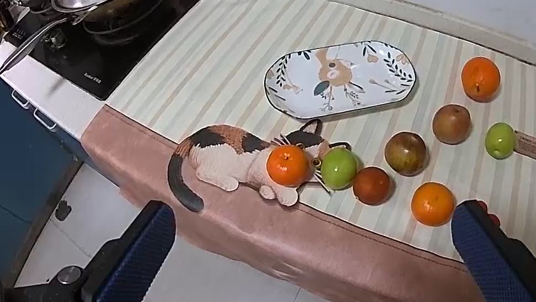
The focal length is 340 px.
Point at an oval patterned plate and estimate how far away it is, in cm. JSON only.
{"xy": [369, 74], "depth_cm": 63.8}
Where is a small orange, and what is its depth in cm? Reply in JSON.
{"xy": [286, 163], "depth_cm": 48.7}
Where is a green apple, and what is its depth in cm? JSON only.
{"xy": [500, 138], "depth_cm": 50.0}
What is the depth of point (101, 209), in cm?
125.1
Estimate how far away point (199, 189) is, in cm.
50.9
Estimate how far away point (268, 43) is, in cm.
70.6
